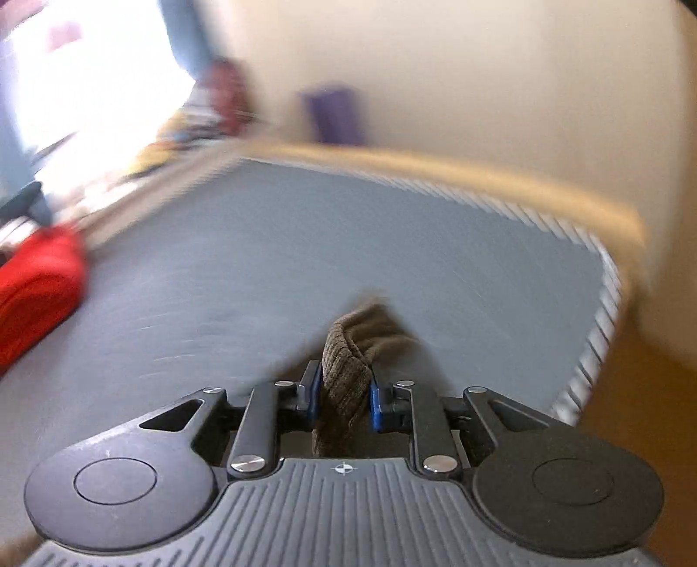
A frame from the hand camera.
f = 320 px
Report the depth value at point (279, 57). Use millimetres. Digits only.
1243

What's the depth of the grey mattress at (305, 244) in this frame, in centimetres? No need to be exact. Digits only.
65

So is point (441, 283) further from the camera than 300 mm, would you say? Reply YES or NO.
YES

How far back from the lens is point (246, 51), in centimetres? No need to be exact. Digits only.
115

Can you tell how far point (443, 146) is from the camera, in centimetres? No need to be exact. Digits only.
100

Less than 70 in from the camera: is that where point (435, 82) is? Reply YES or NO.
YES

